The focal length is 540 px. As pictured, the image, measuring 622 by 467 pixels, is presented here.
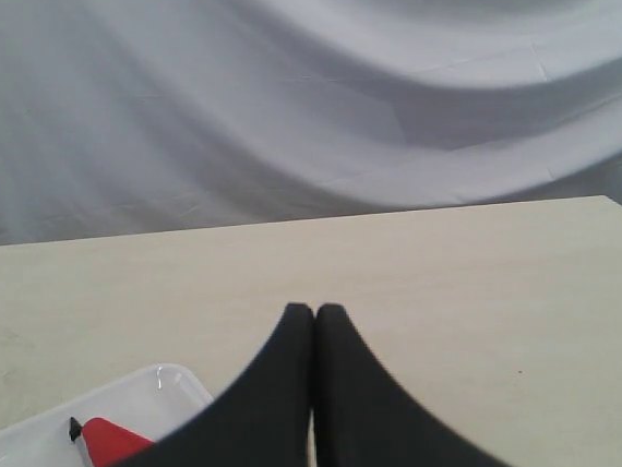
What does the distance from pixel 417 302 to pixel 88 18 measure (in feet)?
2.251

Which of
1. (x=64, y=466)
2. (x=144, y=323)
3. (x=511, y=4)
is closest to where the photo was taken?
(x=64, y=466)

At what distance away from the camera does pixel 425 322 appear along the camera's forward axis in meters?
0.499

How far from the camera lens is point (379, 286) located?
22.00 inches

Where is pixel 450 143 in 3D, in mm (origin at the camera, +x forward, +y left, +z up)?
(1046, -270, 175)

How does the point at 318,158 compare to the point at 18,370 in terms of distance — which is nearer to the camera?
the point at 18,370

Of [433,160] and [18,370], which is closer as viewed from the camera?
[18,370]

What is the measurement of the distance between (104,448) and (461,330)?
0.302 m

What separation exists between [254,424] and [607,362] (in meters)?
0.447

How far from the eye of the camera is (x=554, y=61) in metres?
1.003

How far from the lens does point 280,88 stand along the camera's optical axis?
0.939 m

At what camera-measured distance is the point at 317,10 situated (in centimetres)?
90.0

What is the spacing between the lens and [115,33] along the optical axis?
85.4 centimetres

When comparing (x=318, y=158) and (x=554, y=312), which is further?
(x=318, y=158)

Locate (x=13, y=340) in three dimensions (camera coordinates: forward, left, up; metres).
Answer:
(0.515, 0.282, -0.102)

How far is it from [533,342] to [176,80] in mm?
696

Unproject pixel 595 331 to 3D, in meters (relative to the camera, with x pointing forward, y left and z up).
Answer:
(0.474, -0.243, -0.083)

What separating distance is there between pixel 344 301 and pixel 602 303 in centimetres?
23.7

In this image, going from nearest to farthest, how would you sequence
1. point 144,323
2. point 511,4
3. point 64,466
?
1. point 64,466
2. point 144,323
3. point 511,4

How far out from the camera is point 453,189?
3.582 ft

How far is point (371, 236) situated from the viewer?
66.2 cm

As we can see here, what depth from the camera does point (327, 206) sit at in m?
1.057

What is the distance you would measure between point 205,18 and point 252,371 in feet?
2.892
